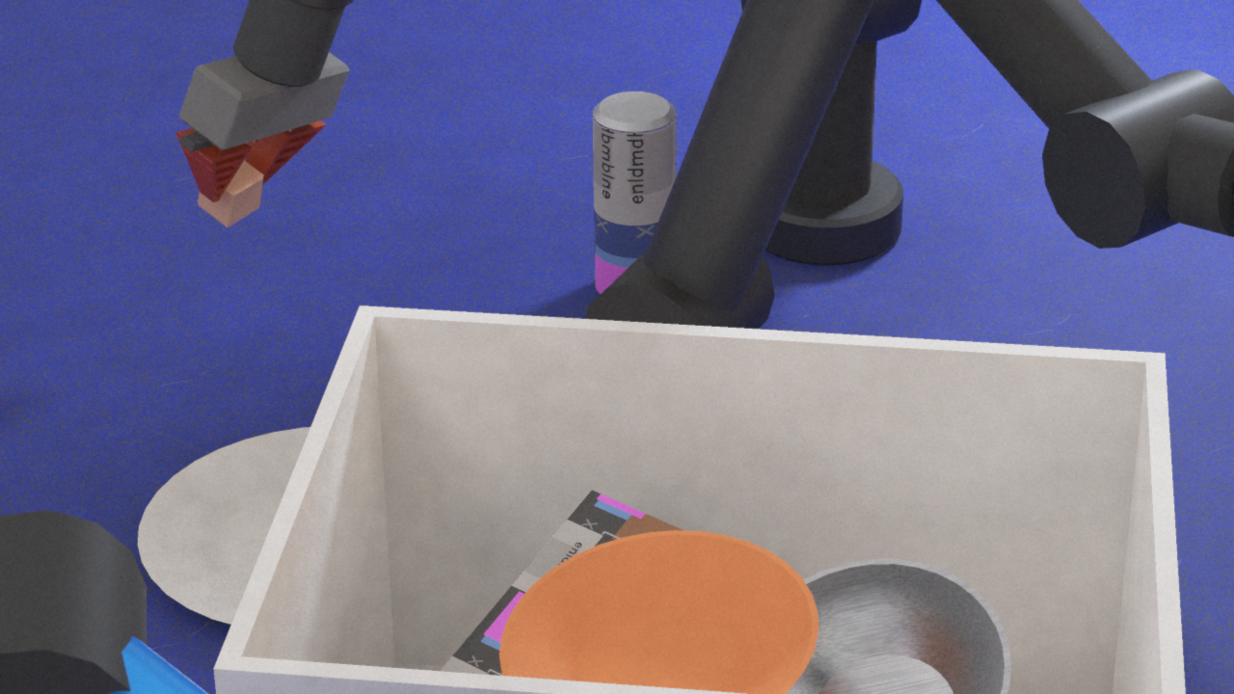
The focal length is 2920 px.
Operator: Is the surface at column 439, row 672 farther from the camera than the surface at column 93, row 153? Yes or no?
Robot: No
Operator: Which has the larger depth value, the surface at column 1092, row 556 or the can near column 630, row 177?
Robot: can near column 630, row 177
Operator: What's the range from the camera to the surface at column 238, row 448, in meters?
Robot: 1.73
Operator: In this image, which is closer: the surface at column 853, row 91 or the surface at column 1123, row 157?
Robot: surface at column 1123, row 157
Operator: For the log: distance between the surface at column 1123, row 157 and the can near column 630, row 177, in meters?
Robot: 0.36
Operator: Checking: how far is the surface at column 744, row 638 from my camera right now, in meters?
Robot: 1.32
